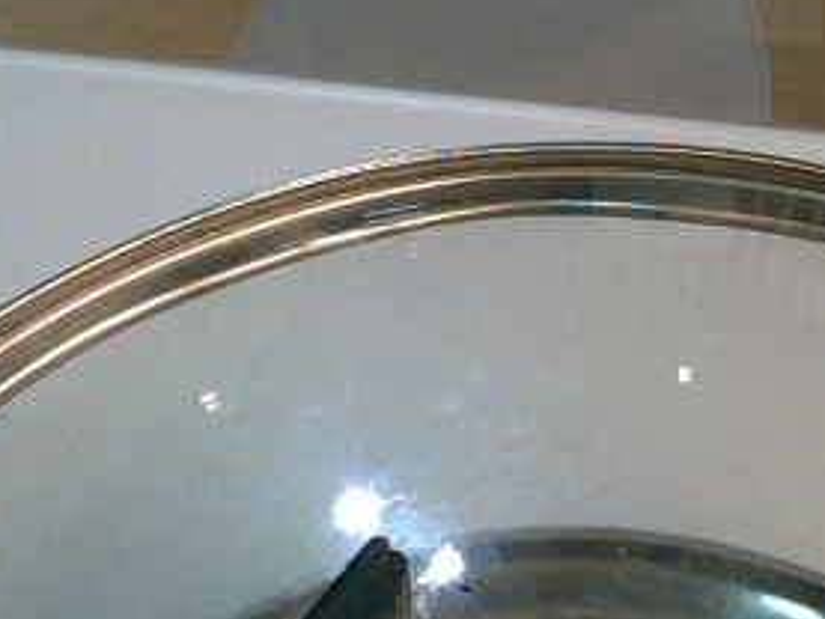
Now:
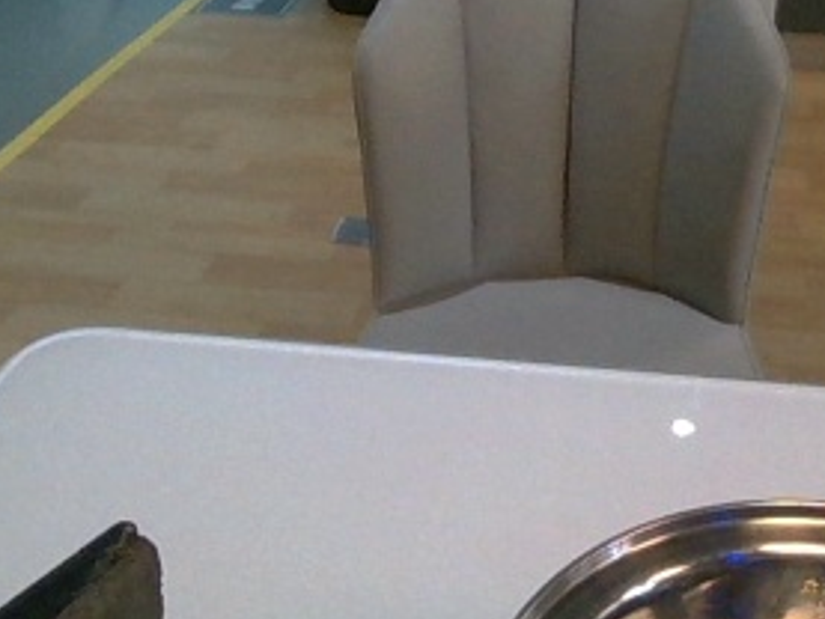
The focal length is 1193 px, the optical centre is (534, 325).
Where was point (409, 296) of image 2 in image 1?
out of view
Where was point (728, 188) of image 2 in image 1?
out of view
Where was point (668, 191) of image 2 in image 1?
out of view
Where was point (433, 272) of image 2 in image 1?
out of view
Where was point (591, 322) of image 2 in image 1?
out of view
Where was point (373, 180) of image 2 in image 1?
out of view
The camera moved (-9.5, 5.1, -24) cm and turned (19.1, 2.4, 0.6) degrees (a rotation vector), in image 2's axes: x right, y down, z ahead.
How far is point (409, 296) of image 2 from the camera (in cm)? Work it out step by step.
In image 1: out of view, so can't triangulate
Estimated depth ≈ 142.6 cm
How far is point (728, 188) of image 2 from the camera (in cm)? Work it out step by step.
In image 1: out of view, so can't triangulate
Estimated depth ≈ 132.8 cm
